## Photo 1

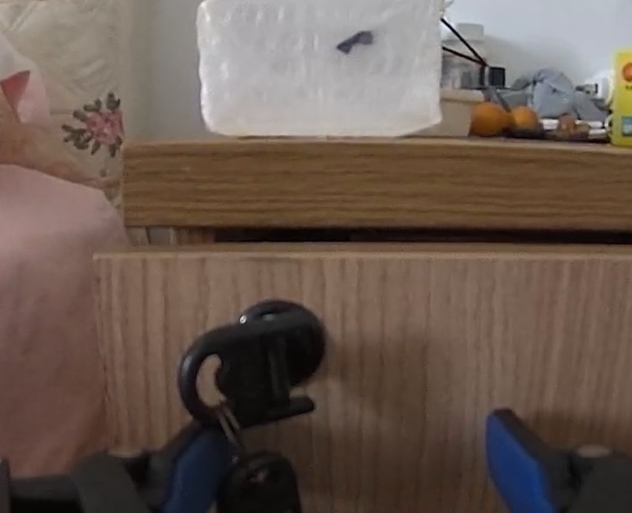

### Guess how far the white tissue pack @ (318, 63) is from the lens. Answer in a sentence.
The camera is separated from the white tissue pack @ (318, 63) by 223 millimeters.

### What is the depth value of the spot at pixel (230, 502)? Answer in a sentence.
In this image, the depth of the spot at pixel (230, 502) is roughly 131 millimeters.

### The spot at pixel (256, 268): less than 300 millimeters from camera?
yes

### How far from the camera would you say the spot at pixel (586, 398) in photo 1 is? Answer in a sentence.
From the lens, the spot at pixel (586, 398) in photo 1 is about 154 millimeters away.

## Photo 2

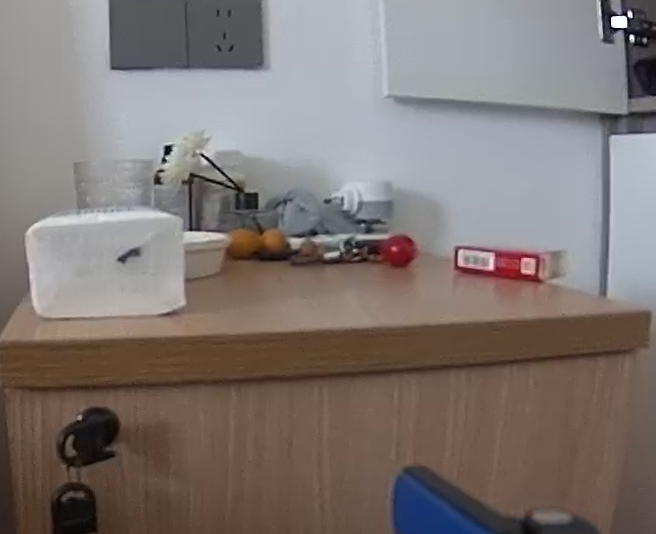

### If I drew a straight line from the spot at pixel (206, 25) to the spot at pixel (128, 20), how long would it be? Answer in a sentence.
The 3D distance between the spot at pixel (206, 25) and the spot at pixel (128, 20) comes to 87 millimeters.

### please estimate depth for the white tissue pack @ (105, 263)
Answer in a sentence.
The photo places the white tissue pack @ (105, 263) at a depth of 397 millimeters.

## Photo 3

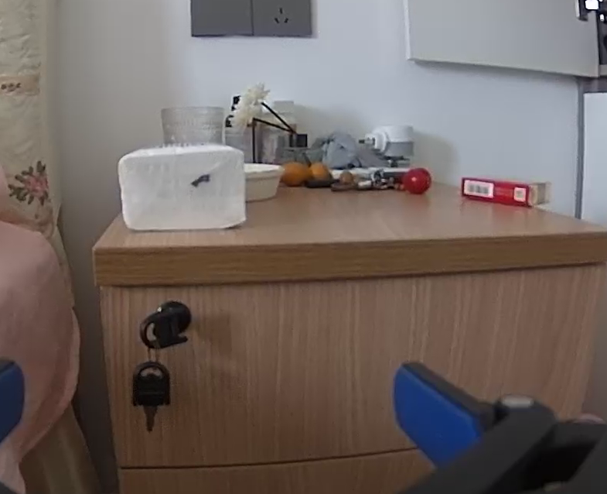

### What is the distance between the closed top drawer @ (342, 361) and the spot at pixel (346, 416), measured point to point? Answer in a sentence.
A string stretched from the closed top drawer @ (342, 361) to the spot at pixel (346, 416) would measure 44 millimeters.

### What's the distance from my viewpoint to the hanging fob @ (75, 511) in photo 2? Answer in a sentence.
The depth of the hanging fob @ (75, 511) in photo 2 is 342 millimeters.

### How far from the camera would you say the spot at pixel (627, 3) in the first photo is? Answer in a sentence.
Seen from the camera, the spot at pixel (627, 3) in the first photo lies at a depth of 584 millimeters.

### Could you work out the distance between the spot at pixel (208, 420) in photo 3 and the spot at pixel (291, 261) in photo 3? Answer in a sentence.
The distance of the spot at pixel (208, 420) in photo 3 from the spot at pixel (291, 261) in photo 3 is about 128 millimeters.

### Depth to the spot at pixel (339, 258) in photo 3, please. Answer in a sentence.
The depth of the spot at pixel (339, 258) in photo 3 is 372 millimeters.

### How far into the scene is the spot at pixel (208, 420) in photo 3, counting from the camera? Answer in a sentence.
From where the picture was taken, the spot at pixel (208, 420) in photo 3 is about 386 millimeters away.

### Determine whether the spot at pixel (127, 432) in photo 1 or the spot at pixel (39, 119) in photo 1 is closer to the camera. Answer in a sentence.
From the camera's viewpoint, the closer of the spot at pixel (127, 432) in photo 1 and the spot at pixel (39, 119) in photo 1 is the spot at pixel (127, 432) in photo 1.

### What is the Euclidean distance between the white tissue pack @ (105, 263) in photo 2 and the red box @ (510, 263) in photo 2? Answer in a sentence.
The red box @ (510, 263) in photo 2 lies at a distance from the white tissue pack @ (105, 263) in photo 2 of about 332 millimeters.

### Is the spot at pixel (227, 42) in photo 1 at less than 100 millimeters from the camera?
no

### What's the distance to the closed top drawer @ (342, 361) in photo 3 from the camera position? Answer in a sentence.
Looking through the camera, the closed top drawer @ (342, 361) in photo 3 is about 397 millimeters away.

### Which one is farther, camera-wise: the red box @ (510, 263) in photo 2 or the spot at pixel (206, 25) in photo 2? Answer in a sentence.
Looking at the red box @ (510, 263) in photo 2 and the spot at pixel (206, 25) in photo 2, the one further back is the spot at pixel (206, 25) in photo 2.

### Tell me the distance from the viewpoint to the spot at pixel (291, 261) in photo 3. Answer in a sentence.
The spot at pixel (291, 261) in photo 3 lies at roughly 366 millimeters from the camera.

